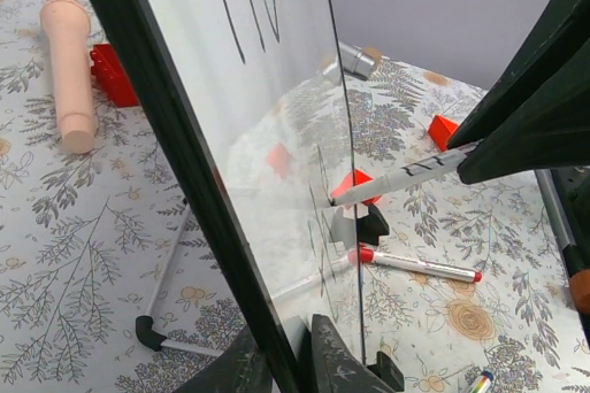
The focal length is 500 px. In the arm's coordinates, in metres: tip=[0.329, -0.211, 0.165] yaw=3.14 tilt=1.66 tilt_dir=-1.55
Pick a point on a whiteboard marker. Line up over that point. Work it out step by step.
Whiteboard marker: pixel (435, 167)
Where the gripper would land: (289, 327)
Gap right in the picture ≈ 0.067 m
Gap up in the picture ≈ 0.100 m
Picture right, in the arm's axes = (cos(yaw), sin(yaw)) = (cos(3.14), sin(3.14)) = (-1.000, 0.002)
Picture up, in the arm's axes = (-sin(yaw), cos(yaw)) = (-0.002, -1.000)
Move = gap right * picture right + gap up * picture up = 0.067 * (-1.000, 0.002) + 0.100 * (-0.002, -1.000) = (-0.067, -0.100) m
Target = tip + move = (0.329, -0.211) + (-0.067, -0.100) = (0.262, -0.311) m
Length of the move = sqrt((-0.067)^2 + (-0.100)^2) = 0.120 m
Lined up already (within 0.02 m)? 0.120 >= 0.02, so no
